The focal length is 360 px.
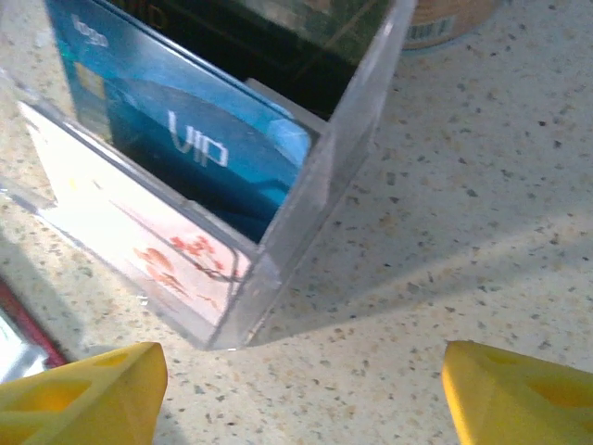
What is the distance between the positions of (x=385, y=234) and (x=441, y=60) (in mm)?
65

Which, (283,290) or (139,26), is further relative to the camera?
(283,290)

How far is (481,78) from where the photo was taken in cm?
12.5

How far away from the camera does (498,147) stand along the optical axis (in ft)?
0.408

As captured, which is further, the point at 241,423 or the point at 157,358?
the point at 241,423

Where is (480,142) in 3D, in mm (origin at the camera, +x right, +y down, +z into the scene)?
(63, -29, 125)

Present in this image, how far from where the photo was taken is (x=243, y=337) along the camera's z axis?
140 millimetres

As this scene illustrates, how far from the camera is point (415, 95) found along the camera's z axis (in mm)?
130

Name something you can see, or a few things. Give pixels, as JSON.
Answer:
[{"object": "blue VIP card", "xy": [185, 139]}]

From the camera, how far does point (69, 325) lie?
16.1 cm

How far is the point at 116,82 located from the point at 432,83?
10.4 cm

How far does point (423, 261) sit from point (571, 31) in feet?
0.297

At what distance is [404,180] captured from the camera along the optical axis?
0.131 m

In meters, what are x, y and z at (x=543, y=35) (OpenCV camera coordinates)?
(0.083, -0.064, 0.121)

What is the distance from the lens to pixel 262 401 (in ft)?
0.467

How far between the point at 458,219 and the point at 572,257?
1.50 inches

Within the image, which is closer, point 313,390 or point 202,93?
point 202,93

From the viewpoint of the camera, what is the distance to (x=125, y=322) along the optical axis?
155mm
